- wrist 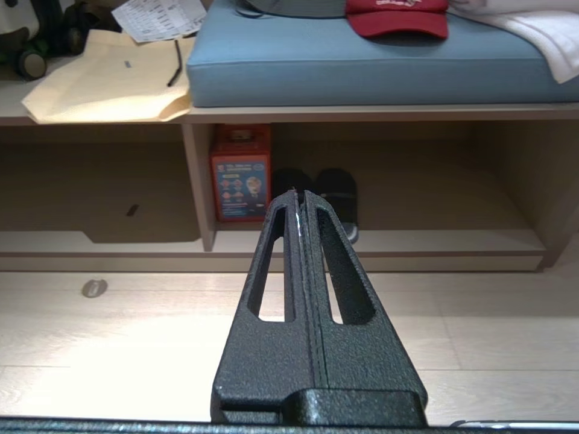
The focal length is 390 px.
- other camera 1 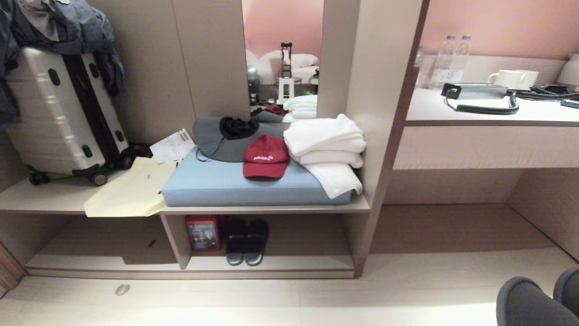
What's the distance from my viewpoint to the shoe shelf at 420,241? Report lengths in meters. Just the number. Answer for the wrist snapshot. 0.950
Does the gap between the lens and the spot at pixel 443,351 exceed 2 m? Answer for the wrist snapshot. No.
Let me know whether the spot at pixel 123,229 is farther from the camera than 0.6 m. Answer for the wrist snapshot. Yes.
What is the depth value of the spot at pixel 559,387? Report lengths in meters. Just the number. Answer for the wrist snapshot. 0.767
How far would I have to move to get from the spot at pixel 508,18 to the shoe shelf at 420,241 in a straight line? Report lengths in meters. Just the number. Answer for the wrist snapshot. 0.478
